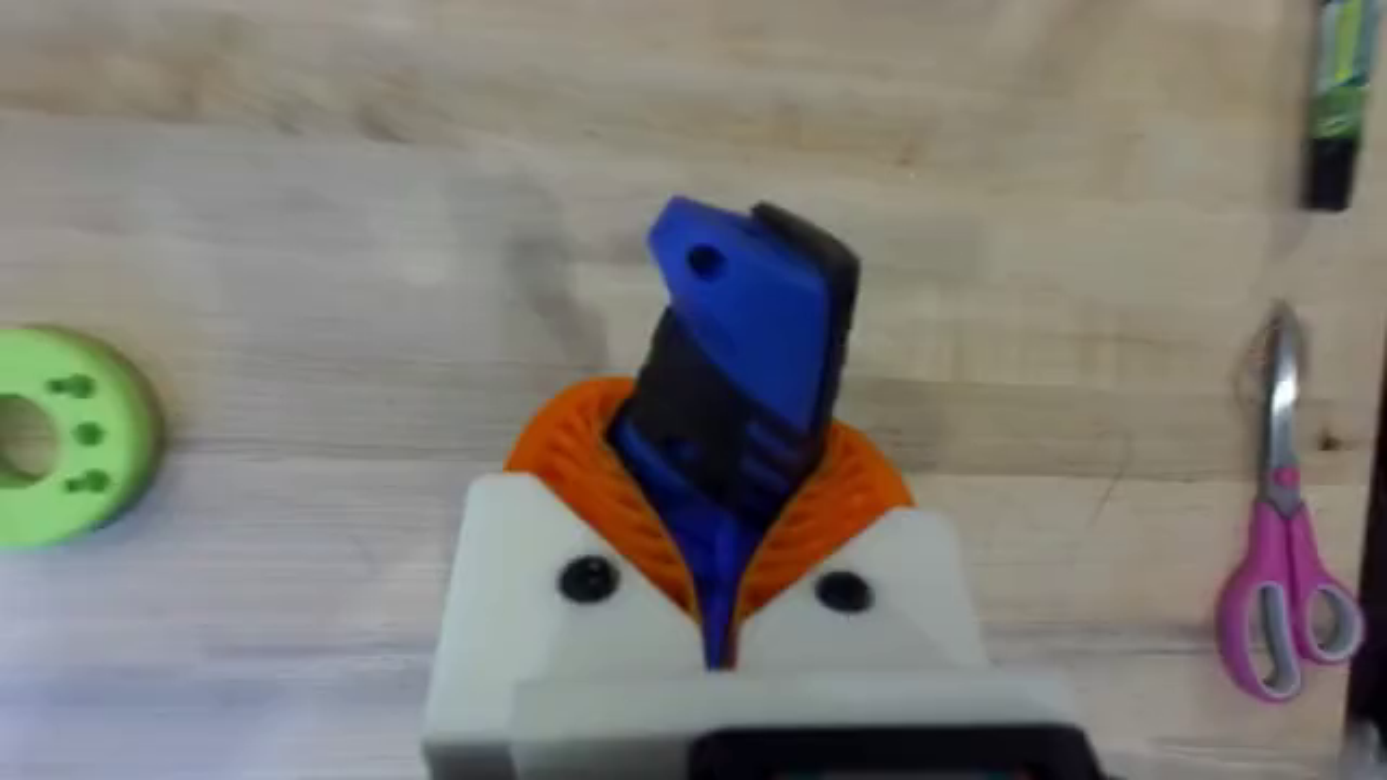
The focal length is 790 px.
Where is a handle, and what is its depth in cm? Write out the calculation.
Position in the image: (1253, 596)
Edges: (1248, 533), (1264, 701)
Span in pixels = √((1264 - 1248)² + (701 - 533)²) = 169 px
Actual span ≈ 8.5 cm
Distance = focal length × actual span / span in pixels = 790 × 8.5 / 169 = 39.7 cm
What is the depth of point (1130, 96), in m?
0.401
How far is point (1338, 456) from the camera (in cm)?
42.9
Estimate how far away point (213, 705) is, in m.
0.348
